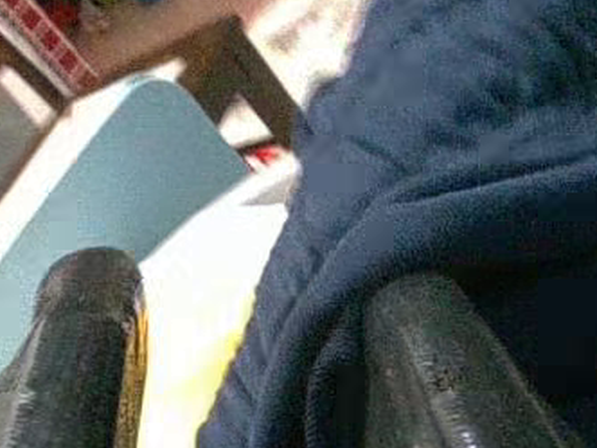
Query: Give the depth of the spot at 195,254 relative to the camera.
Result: 36.7 centimeters
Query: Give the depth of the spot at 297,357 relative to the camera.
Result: 9.4 centimeters
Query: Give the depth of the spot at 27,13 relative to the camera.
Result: 124.2 centimeters
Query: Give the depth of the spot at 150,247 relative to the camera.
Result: 41.1 centimeters
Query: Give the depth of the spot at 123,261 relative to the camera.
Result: 9.0 centimeters
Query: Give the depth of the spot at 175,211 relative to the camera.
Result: 42.8 centimeters
